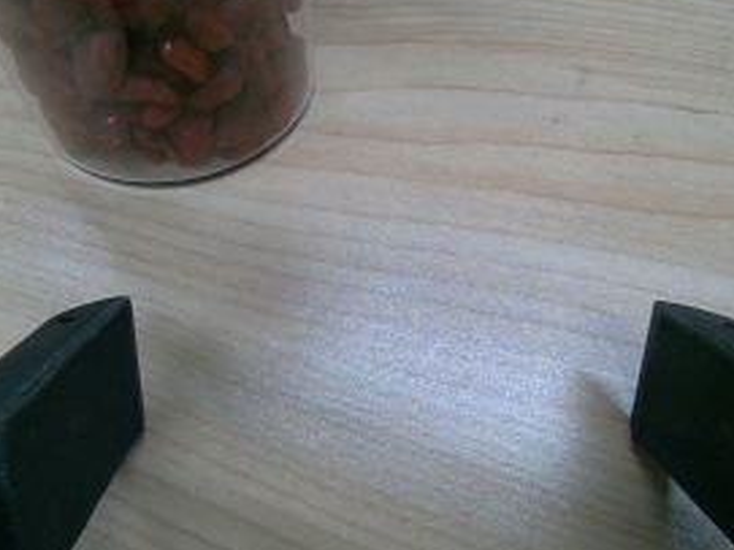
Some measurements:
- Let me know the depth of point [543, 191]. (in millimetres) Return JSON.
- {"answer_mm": 126}
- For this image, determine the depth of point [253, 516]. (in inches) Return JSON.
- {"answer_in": 3.6}
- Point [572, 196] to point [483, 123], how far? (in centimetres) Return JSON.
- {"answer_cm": 2.6}
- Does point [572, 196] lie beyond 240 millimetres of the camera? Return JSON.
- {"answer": false}
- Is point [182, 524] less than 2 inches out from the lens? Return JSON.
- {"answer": false}
